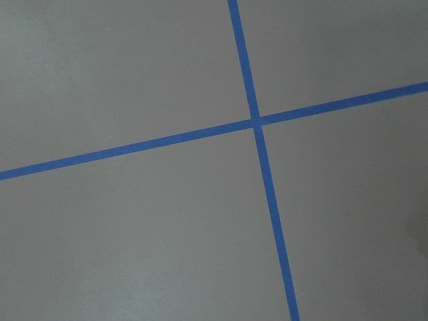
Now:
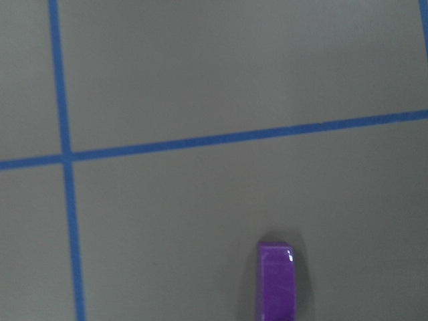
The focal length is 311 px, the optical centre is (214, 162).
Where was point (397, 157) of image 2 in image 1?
out of view
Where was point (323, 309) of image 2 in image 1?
out of view
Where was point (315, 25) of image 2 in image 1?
out of view
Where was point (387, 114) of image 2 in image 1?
out of view
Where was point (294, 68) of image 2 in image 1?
out of view
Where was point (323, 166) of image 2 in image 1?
out of view
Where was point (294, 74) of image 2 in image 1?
out of view
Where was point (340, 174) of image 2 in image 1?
out of view
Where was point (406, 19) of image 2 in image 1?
out of view
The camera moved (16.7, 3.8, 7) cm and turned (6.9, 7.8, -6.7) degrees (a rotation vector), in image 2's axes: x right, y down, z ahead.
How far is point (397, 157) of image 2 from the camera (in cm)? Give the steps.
Match in image 1: out of view, so can't triangulate
Depth ~ 32.7 cm
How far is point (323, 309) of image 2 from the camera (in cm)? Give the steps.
Match in image 1: out of view, so can't triangulate
Depth ~ 31.8 cm
